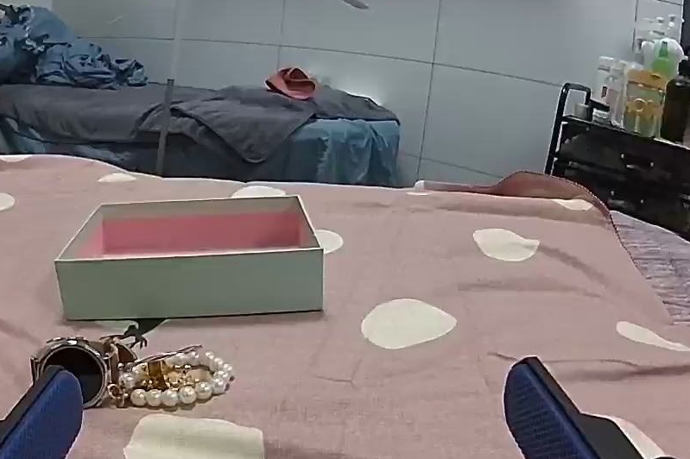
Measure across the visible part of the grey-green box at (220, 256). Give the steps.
Actual size ~ 19.6 cm
Edges: (55, 264), (323, 252)
Size in the image = sqrt((323 - 55)**2 + (264 - 252)**2) = 268 px
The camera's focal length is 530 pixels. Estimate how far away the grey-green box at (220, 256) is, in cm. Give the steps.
Depth = focal length * actual size / size in the image = 530 * 19.6 / 268 = 38.8 cm
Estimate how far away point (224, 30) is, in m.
2.007
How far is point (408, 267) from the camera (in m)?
0.457
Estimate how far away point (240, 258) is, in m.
0.372
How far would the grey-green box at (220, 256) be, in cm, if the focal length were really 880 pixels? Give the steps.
Depth = focal length * actual size / size in the image = 880 * 19.6 / 268 = 64.4 cm
